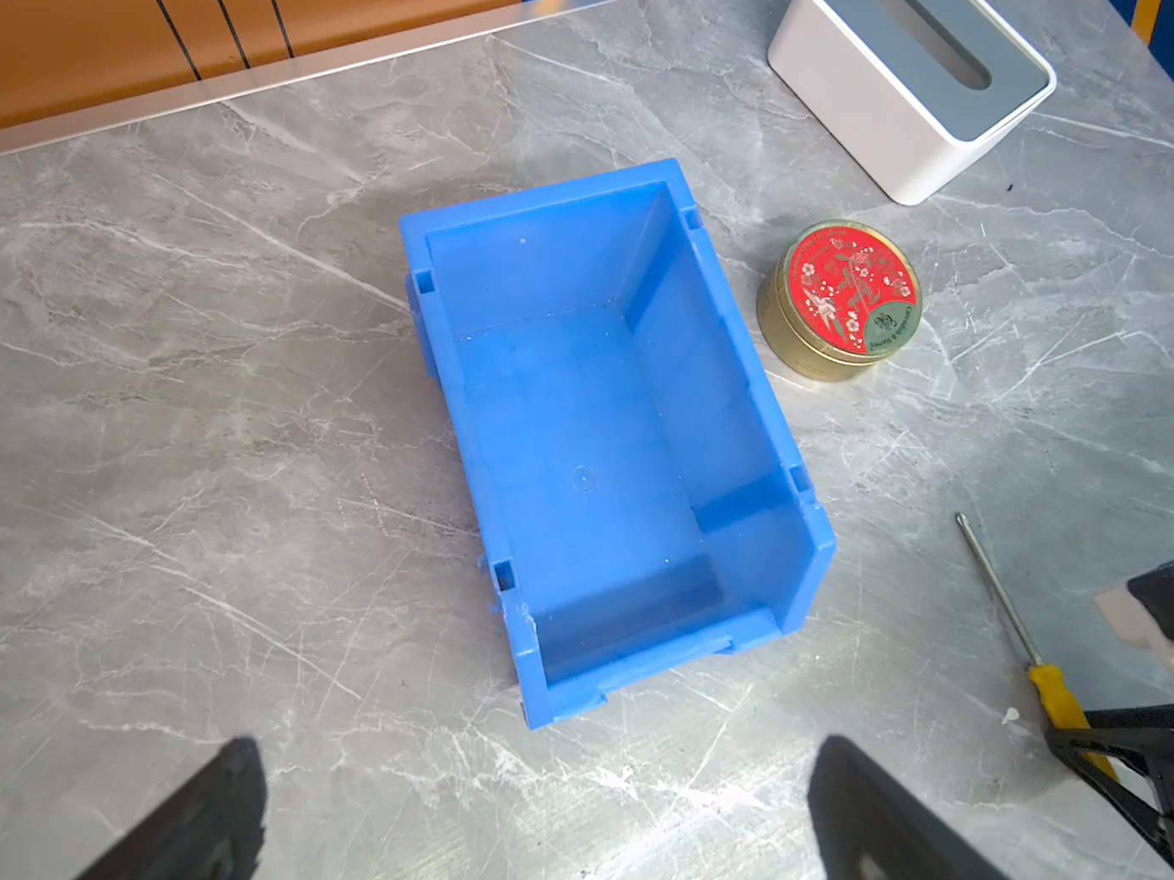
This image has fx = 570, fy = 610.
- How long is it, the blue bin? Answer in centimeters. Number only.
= 23.9
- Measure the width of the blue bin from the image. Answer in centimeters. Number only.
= 14.9
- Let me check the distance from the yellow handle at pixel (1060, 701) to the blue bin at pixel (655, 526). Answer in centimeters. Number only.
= 26.6
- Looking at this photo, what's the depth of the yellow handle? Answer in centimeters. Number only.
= 34.8
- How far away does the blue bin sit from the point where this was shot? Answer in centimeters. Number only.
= 36.3
